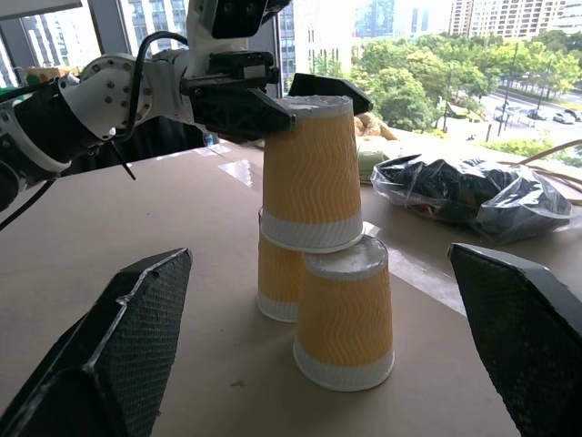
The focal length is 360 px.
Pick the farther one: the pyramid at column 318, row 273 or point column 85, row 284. point column 85, row 284
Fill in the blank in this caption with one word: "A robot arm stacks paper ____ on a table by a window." cups
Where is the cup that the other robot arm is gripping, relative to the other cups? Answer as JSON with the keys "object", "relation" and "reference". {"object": "gripped cup", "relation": "on top of", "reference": "two other cups"}
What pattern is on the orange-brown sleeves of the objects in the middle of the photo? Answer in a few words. wavy vertical lines
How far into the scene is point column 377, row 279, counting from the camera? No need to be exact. 21 cm
